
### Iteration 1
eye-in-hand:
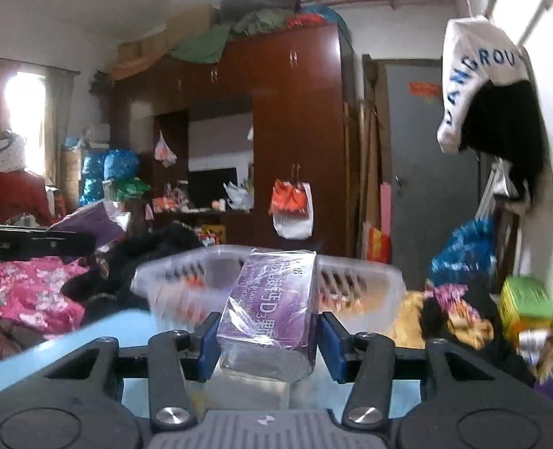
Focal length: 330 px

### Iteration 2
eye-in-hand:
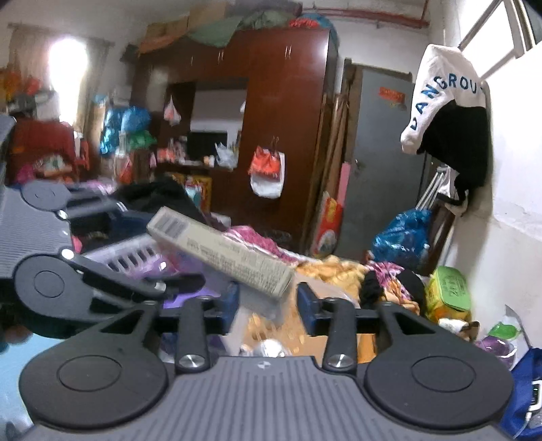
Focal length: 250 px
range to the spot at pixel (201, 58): 2.46 m
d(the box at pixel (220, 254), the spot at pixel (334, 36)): 3.03 m
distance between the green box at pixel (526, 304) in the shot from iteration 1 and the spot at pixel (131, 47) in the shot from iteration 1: 4.36 m
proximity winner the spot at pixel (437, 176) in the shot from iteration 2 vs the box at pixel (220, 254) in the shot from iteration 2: the box at pixel (220, 254) in the shot from iteration 2
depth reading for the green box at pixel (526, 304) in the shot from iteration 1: 0.86 m
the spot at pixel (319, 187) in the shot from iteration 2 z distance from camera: 2.56 m
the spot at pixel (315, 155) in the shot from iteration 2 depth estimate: 2.28 m
